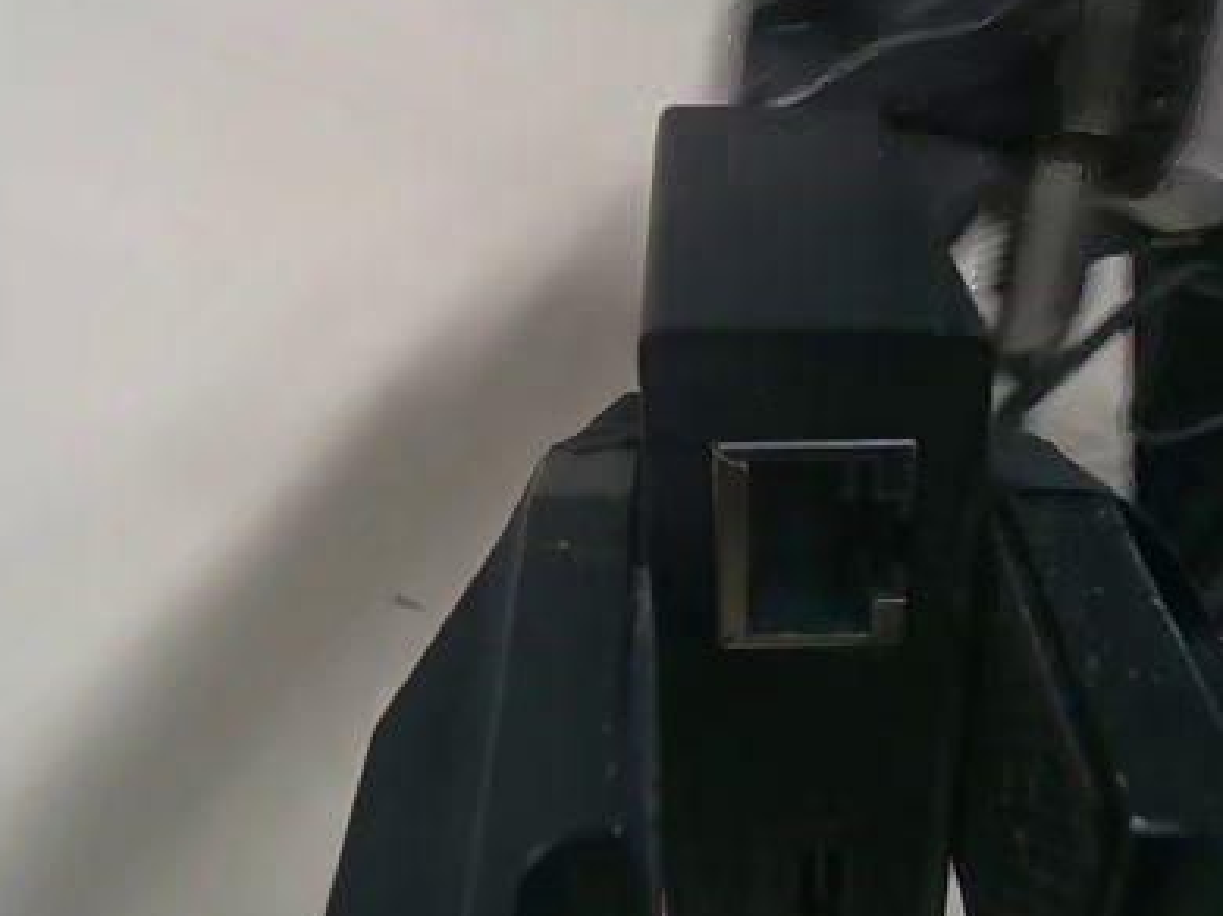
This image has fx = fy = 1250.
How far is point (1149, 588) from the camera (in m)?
0.069
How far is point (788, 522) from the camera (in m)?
0.074
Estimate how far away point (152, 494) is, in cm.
21.1
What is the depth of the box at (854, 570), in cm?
7.4
